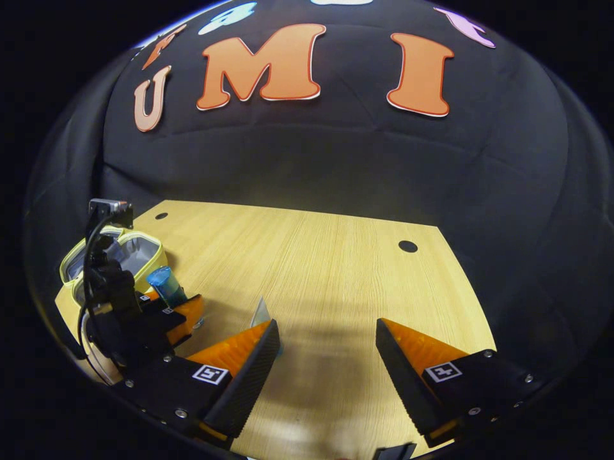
depth difference (pixel 293,216 farther than pixel 384,257): 17.2 cm
depth difference (pixel 218,110 farther than pixel 307,379): 23.5 cm
depth difference (pixel 381,236 farther than pixel 341,337): 24.9 cm
distance from camera to pixel 334,206: 62.5 cm
pixel 334,206 ↔ pixel 293,216 distance: 13.0 cm
pixel 218,110 → pixel 341,337 length: 68.4 cm
estimated 3D distance, pixel 307,379 to pixel 381,236: 43.9 cm
